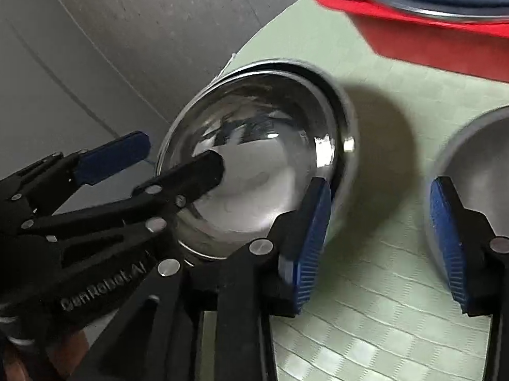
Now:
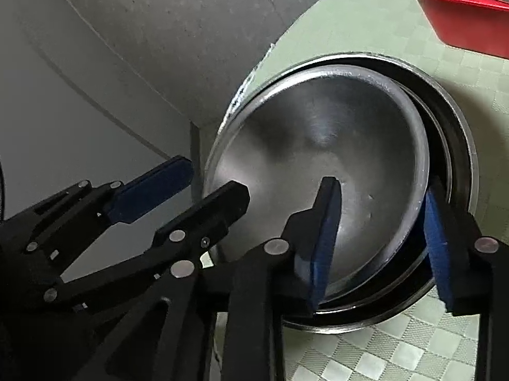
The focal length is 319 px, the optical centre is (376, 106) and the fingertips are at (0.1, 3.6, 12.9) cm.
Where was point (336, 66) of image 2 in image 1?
[267, 70]
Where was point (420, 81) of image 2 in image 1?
[328, 86]
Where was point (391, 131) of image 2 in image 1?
[313, 129]
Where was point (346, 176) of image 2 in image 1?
[289, 167]
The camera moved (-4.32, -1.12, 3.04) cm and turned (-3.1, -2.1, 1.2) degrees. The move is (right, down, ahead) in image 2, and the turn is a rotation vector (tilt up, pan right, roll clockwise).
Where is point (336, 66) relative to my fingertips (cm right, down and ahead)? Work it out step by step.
Same point in image 1: (267, 70)
Lens distortion: too large to triangulate
Estimated depth ~ 17.1 cm
Right of the camera = (x - centre x) * depth / focal length = (336 - 376) * 17.1 / 319 = -2.1 cm
Down from the camera = (y - centre y) * depth / focal length = (66 - 106) * 17.1 / 319 = -2.1 cm
Offset = (right, down, depth) - fingertips = (-2.1, -2.1, 17.1) - (0.1, 3.6, 12.9) = (-2.2, -5.7, 4.2) cm
Between the fingers? no
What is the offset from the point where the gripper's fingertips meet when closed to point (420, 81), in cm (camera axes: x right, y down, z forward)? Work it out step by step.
Same point in image 1: (328, 86)
Lens distortion: small
Without the rotation = (328, 86) rotated by (3.1, 2.1, -1.2) degrees = (339, 70)
Shift in x = 339 - 420 = -81 px
Pixels from centre = 339 - 376 = -37 px
Depth = (focal length * move right - pixels from centre * move ahead) / shift = (319 * (-4.32) - (-37) * 3.04) / (-81) = (-1378.08 - (-112.48)) / (-81) = -1265.6 / (-81) = 15.6 cm
Right of the camera = (x - centre x) * depth / focal length = (420 - 376) * 15.6 / 319 = 2.2 cm
Down from the camera = (y - centre y) * depth / focal length = (81 - 106) * 15.6 / 319 = -1.2 cm
Offset = (right, down, depth) - fingertips = (2.2, -1.2, 15.6) - (0.1, 3.6, 12.9) = (2.1, -4.8, 2.7) cm
Between the fingers? no
